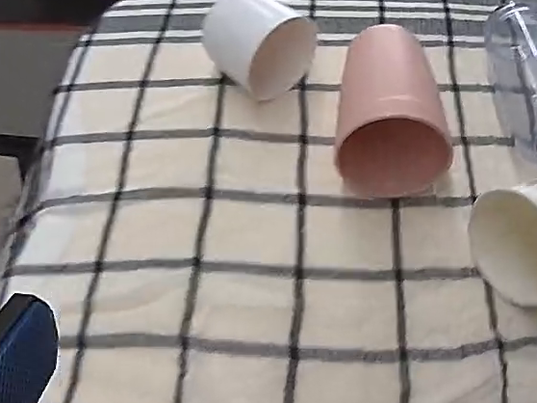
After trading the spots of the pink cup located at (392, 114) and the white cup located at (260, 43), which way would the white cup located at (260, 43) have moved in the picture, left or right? right
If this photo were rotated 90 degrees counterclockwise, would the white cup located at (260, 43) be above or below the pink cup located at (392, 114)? below
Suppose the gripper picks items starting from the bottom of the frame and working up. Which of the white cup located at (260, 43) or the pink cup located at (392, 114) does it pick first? the pink cup
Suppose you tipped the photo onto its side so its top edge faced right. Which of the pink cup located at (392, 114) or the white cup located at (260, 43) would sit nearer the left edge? the pink cup
